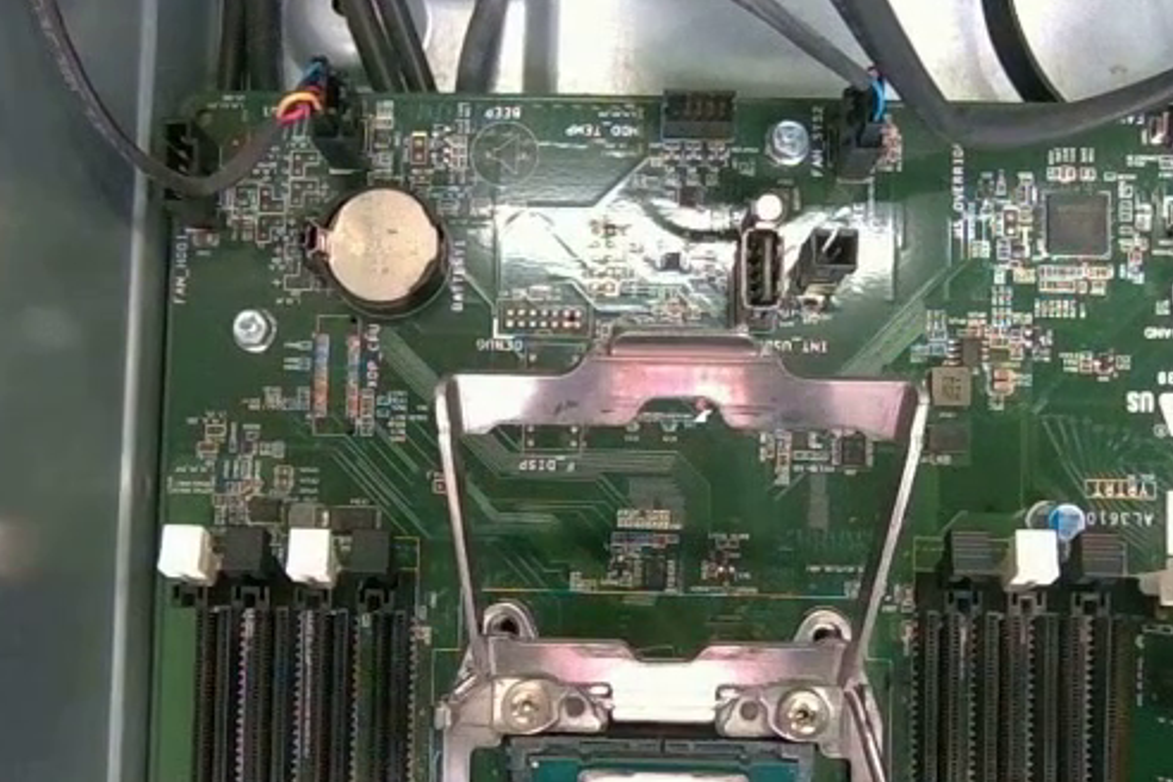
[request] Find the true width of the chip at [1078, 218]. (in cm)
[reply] The chip at [1078, 218]: about 1.1cm.
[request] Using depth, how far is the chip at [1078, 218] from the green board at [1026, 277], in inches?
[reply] It comes to 0.6in.
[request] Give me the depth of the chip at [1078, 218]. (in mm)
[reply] Maybe 167mm.
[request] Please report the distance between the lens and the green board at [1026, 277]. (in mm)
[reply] Around 167mm.
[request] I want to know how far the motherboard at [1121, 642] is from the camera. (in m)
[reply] It's 0.156m away.
